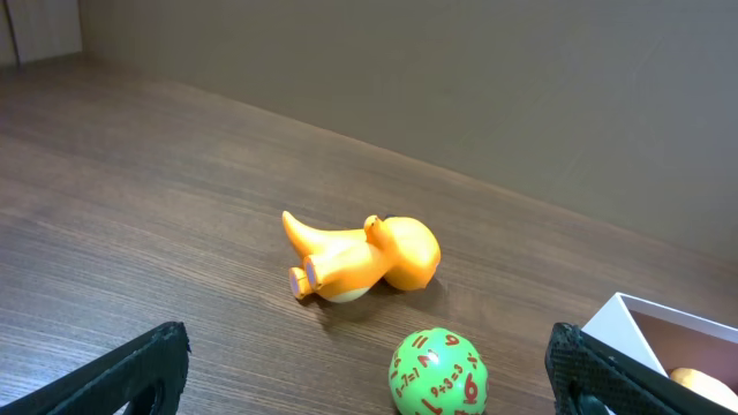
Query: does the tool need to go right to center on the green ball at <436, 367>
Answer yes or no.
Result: Yes.
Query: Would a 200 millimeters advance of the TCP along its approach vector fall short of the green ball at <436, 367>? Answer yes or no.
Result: No.
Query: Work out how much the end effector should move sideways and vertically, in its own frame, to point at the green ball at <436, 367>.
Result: Right 41 millimeters; down 115 millimeters.
